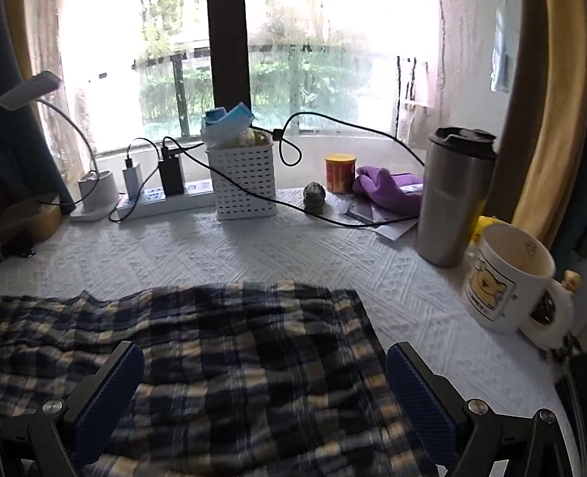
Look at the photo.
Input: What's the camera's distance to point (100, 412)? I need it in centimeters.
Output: 5.9 centimeters
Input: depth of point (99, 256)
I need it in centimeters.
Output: 35.9 centimeters
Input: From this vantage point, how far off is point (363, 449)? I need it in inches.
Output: 5.5 inches
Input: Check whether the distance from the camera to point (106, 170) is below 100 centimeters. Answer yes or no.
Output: yes
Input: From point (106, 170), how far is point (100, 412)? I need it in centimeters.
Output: 56.8 centimeters
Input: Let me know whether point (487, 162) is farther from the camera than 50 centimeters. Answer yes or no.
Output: no
